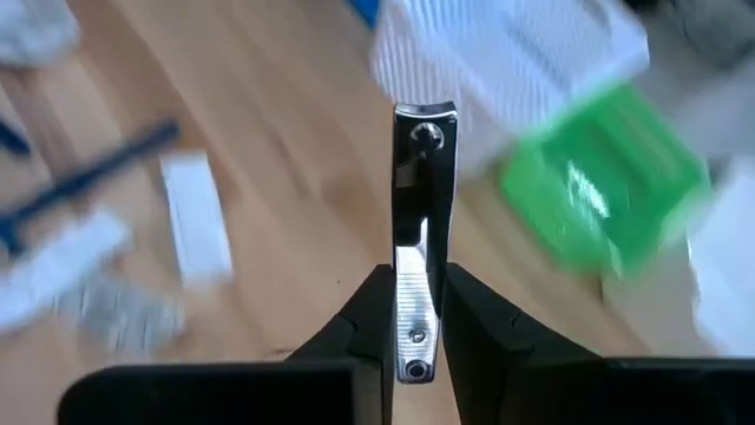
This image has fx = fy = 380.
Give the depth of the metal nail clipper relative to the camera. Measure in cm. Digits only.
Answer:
8.3
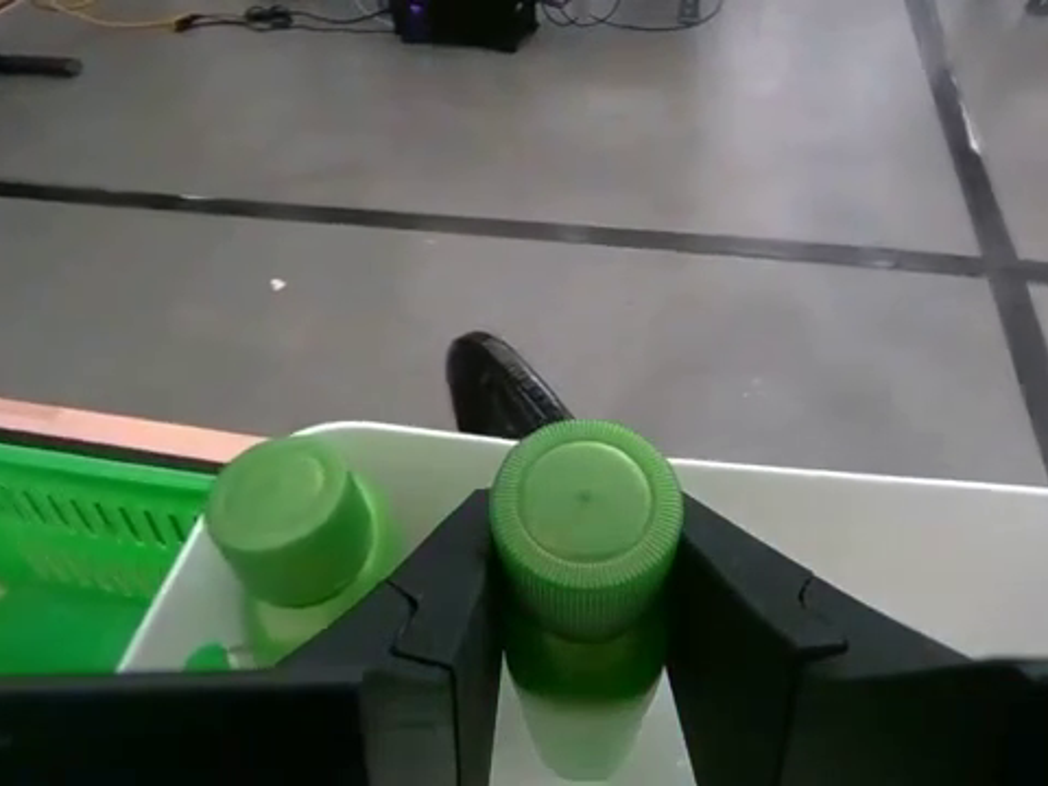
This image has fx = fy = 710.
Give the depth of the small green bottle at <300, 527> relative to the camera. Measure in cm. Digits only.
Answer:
10.3
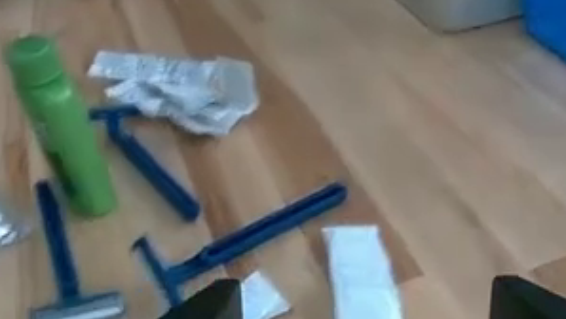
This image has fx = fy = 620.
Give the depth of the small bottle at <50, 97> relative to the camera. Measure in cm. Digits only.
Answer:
28.7
